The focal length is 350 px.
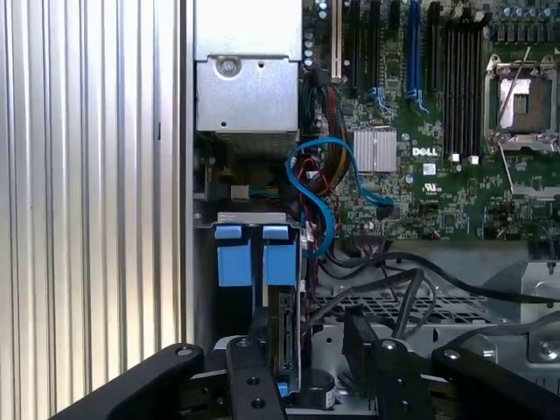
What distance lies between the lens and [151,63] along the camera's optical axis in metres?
0.366

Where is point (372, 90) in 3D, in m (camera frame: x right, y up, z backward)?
(0.094, 0.126, -0.350)

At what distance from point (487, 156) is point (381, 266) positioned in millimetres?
163

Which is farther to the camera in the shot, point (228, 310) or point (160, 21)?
point (160, 21)

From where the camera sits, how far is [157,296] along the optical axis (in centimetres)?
37.0

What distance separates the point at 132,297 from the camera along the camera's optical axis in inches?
14.54

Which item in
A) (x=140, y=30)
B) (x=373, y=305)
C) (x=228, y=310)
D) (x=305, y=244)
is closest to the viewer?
(x=305, y=244)

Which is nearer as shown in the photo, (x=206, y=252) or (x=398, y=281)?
(x=206, y=252)

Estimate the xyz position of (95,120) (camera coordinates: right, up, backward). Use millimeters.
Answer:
(-194, 100, -363)

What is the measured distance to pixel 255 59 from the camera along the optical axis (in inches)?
8.35

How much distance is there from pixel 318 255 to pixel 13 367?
0.354 m

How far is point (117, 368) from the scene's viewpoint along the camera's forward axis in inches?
14.61

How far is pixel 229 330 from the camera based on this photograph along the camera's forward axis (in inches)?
12.52

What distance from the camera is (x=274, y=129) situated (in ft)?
0.699

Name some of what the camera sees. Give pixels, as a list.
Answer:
- blue cable [292, 168]

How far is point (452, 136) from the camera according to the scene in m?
0.361

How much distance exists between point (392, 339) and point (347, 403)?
0.537 feet

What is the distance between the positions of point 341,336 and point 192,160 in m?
0.186
